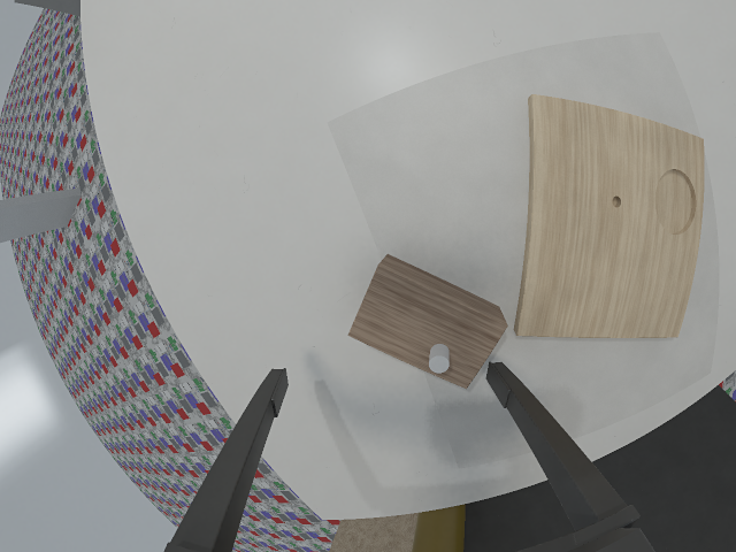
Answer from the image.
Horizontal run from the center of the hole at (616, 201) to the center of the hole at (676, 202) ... 4.8 centimeters
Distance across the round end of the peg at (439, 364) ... 1.0 centimeters
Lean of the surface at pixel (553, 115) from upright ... 90 degrees
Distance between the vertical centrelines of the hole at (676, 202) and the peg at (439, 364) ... 16.5 centimeters
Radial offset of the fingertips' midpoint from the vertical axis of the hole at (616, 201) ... 15.2 centimeters
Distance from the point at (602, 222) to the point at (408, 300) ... 11.1 centimeters
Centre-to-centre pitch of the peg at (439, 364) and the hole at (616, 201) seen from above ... 12.3 centimeters
